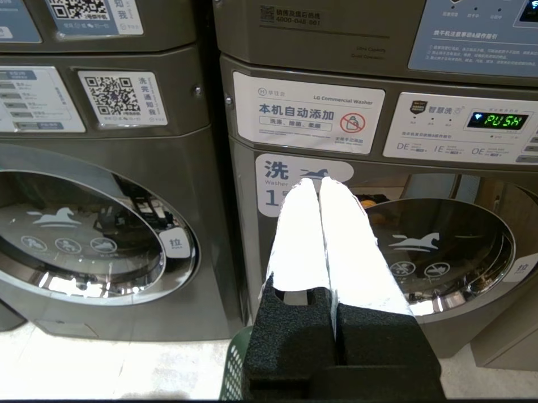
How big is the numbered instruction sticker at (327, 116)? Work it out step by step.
True size ≈ 18.7 cm
Opposite edges: (237, 106), (377, 122)
Apparent size = √((377 - 237)² + (122 - 106)²) = 141 px
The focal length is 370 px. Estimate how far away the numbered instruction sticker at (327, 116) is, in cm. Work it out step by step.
Depth = focal length · true size / apparent size = 370 · 18.7 / 141 = 49.1 cm
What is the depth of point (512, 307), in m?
1.007
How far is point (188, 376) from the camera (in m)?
1.157
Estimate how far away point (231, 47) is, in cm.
44.4
